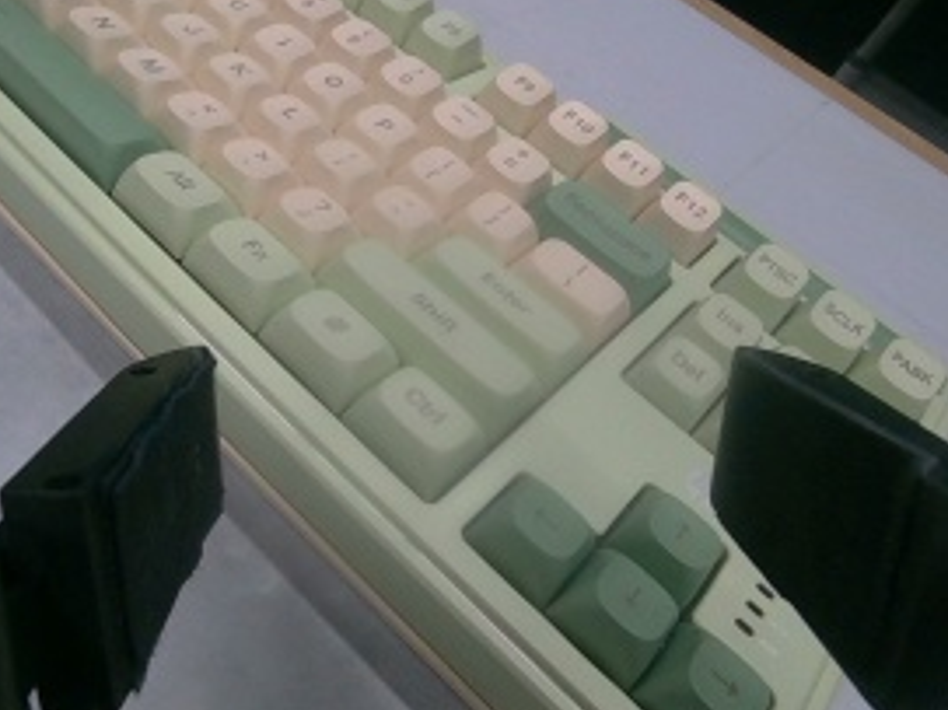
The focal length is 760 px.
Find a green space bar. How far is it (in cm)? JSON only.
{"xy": [82, 113], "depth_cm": 16.2}
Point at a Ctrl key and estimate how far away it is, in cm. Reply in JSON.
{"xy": [411, 421], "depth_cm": 13.7}
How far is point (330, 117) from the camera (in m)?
0.189
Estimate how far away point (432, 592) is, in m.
0.128
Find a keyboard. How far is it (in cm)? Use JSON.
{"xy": [323, 194], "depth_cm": 16.7}
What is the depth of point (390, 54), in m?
0.207
